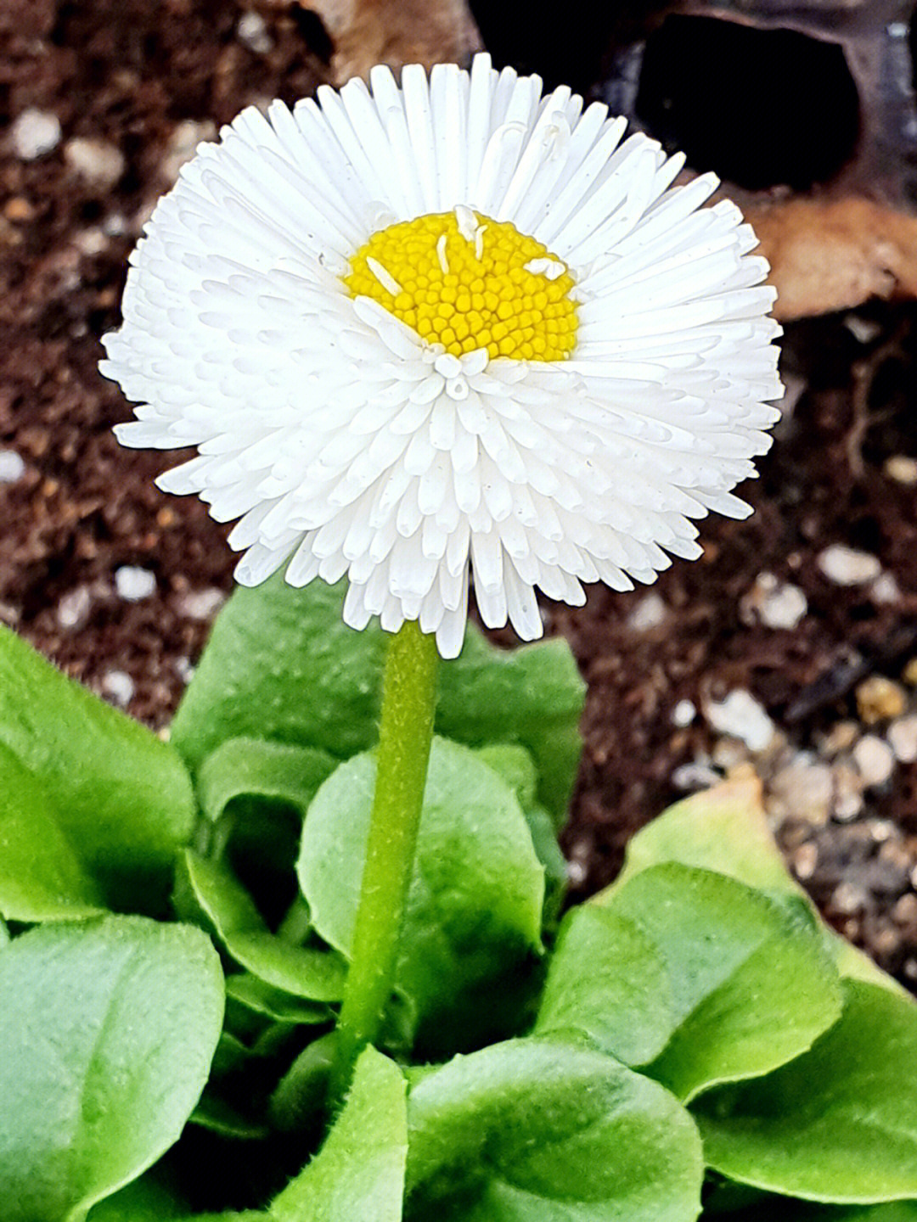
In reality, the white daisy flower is four centimetres wide.
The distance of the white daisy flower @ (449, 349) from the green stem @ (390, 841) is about four centimetres.
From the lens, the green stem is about fourteen centimetres away.
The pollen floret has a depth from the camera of twelve centimetres.
